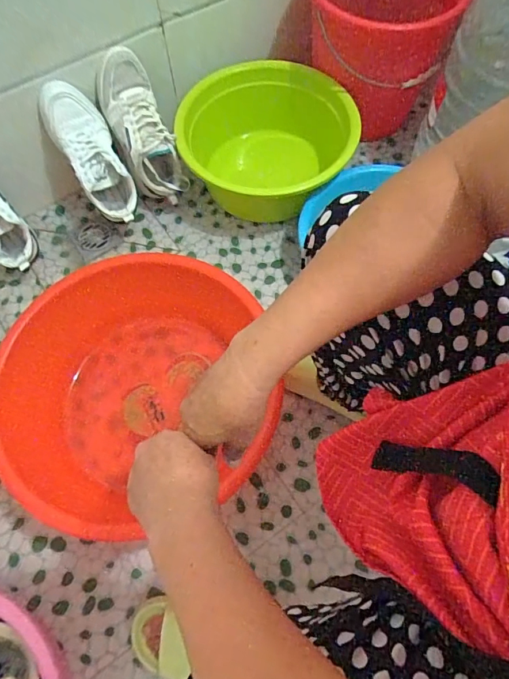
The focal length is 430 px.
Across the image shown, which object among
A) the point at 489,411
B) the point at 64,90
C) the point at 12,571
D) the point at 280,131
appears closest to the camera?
the point at 489,411

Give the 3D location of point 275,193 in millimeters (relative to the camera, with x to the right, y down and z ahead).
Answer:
(43, -296, 862)

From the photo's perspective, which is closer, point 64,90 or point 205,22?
point 64,90

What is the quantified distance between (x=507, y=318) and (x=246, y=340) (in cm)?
23.9

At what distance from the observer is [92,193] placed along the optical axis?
894mm

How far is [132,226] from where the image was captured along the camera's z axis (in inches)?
39.29

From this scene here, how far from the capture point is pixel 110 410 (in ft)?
2.711

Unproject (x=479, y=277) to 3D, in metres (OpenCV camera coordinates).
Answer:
(0.197, -0.054, 0.372)

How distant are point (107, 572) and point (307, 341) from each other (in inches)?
24.73

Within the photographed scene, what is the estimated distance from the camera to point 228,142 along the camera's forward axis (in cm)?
110.0

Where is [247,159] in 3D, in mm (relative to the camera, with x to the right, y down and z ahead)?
(-19, -482, 1139)

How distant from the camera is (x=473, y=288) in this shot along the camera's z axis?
0.371 m

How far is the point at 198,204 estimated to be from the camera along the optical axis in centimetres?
103.2

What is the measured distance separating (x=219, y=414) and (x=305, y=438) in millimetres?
491

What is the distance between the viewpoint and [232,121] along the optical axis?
1071 mm

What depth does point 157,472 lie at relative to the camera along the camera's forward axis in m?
0.327

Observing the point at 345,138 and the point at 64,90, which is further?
the point at 345,138

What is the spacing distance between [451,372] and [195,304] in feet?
1.700

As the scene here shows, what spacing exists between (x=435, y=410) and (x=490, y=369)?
2.49 inches

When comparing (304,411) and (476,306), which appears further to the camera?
(304,411)

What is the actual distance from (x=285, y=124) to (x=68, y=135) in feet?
1.711

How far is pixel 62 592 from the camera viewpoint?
70.8 centimetres

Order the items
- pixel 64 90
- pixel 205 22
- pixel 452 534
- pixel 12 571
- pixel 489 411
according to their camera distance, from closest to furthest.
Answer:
pixel 452 534, pixel 489 411, pixel 12 571, pixel 64 90, pixel 205 22
